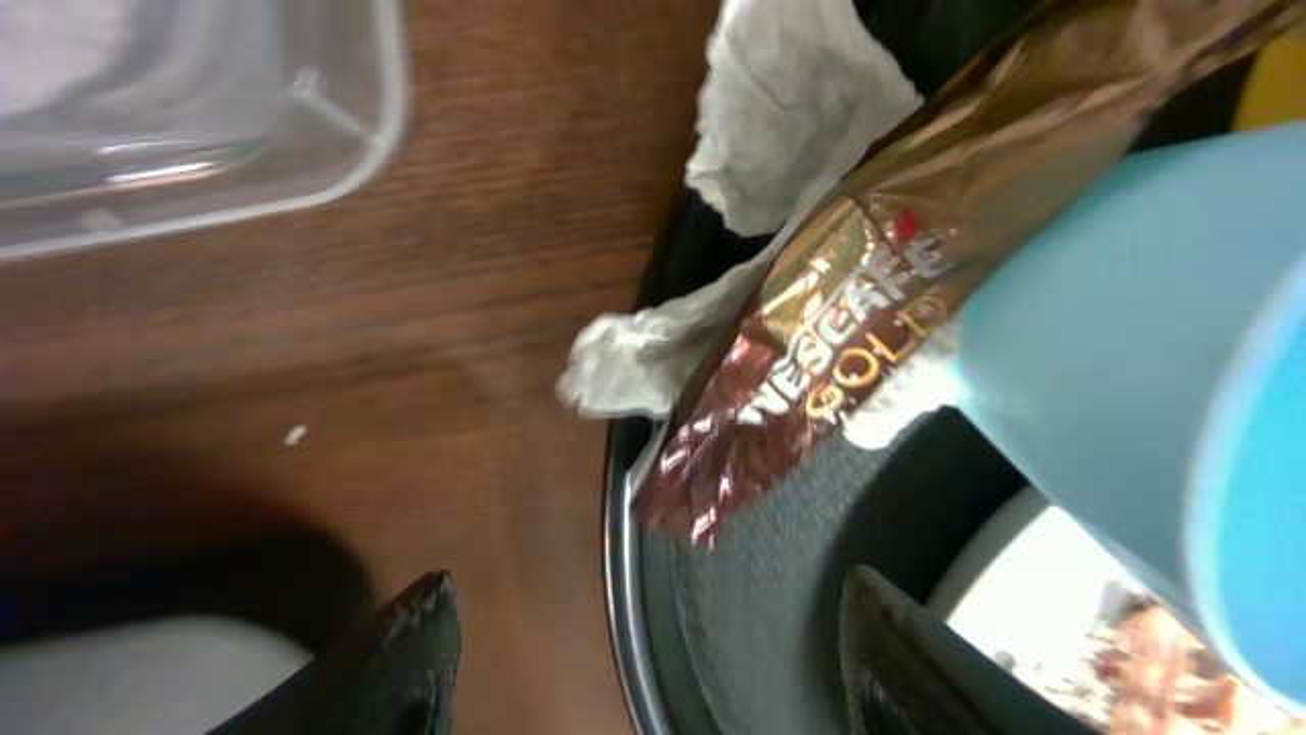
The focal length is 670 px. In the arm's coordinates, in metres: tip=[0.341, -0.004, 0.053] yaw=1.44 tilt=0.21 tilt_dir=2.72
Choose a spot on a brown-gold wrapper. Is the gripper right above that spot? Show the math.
Brown-gold wrapper: at (990, 160)
Where the gripper would land: (640, 519)
Error right in the picture ≈ 0.052 m
Error up in the picture ≈ 0.063 m
Picture right, in the arm's axes = (cos(yaw), sin(yaw)) = (cos(1.44), sin(1.44)) = (0.130, 0.991)
Picture up, in the arm's axes = (-sin(yaw), cos(yaw)) = (-0.991, 0.130)
Move = error right × picture right + error up × picture up = 0.052 × (0.130, 0.991) + 0.063 × (-0.991, 0.130) = (-0.056, 0.060) m
Goal = tip + move = (0.341, -0.004) + (-0.056, 0.060) = (0.285, 0.056) m
Distance to move = √((-0.056)² + 0.060²) = 0.082 m
Lined up (within 0.02 m)? 0.082 ≥ 0.02, so no
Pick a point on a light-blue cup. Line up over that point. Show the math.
Light-blue cup: at (1131, 358)
Where the gripper would land: (640, 519)
Error right in the picture ≈ 0.061 m
Error up in the picture ≈ 0.038 m
Picture right, in the arm's axes = (cos(yaw), sin(yaw)) = (cos(1.44), sin(1.44)) = (0.130, 0.991)
Picture up, in the arm's axes = (-sin(yaw), cos(yaw)) = (-0.991, 0.130)
Move = error right × picture right + error up × picture up = 0.061 × (0.130, 0.991) + 0.038 × (-0.991, 0.130) = (-0.030, 0.065) m
Goal = tip + move = (0.341, -0.004) + (-0.030, 0.065) = (0.311, 0.061) m
Distance to move = √((-0.030)² + 0.065²) = 0.072 m
Lined up to begin with (within 0.02 m)? 0.072 ≥ 0.02, so no
